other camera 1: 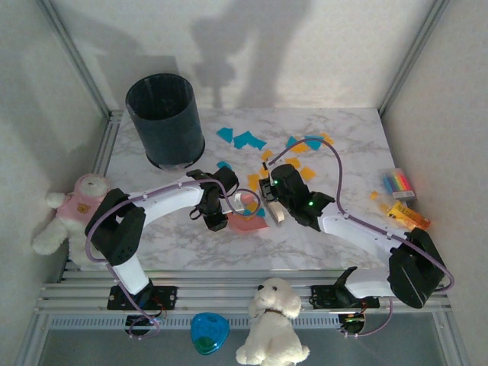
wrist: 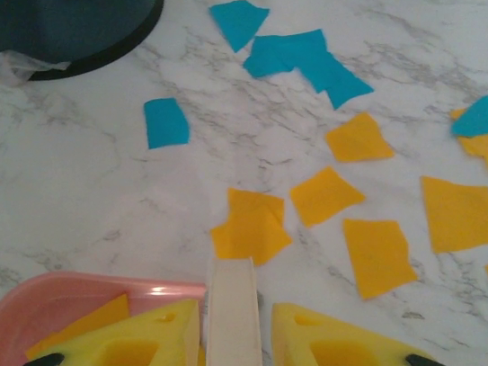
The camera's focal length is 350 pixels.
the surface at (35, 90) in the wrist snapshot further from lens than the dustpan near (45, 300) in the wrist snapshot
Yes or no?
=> yes
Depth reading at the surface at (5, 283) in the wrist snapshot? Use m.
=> 0.253 meters
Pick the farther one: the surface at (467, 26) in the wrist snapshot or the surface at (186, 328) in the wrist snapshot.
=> the surface at (467, 26) in the wrist snapshot
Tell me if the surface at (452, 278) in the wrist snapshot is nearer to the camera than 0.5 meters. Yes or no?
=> yes
